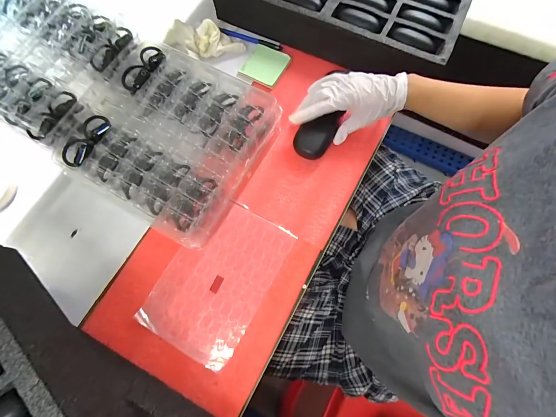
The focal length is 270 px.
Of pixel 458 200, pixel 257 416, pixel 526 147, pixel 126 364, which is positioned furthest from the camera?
pixel 257 416

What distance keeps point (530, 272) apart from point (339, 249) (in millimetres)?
470

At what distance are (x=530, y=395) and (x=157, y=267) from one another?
0.433 meters

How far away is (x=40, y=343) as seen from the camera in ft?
0.915

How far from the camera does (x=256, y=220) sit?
1.467 feet

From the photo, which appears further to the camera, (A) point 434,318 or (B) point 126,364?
(B) point 126,364

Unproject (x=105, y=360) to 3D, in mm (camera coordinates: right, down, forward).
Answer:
(-224, 198, 354)

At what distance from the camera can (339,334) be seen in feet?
1.742

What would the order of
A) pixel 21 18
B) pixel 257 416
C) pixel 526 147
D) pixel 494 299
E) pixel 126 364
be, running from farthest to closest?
pixel 257 416 → pixel 21 18 → pixel 126 364 → pixel 526 147 → pixel 494 299

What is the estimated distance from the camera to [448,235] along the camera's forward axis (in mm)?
259

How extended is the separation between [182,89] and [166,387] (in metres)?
0.442

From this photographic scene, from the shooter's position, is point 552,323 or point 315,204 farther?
point 315,204

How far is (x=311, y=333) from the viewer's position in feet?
1.752

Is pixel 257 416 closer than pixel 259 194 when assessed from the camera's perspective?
No

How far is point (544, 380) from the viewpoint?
0.540ft

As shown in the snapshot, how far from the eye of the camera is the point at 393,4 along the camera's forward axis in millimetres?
488

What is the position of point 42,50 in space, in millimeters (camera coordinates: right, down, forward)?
(-385, -259, 445)

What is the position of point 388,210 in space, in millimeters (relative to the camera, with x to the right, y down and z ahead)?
(235, 4, 575)

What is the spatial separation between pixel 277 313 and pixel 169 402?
0.176m

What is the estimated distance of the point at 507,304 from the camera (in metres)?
0.198

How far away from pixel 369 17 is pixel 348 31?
0.053 m

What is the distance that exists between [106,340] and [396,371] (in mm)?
434

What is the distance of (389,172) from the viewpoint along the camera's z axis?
630mm
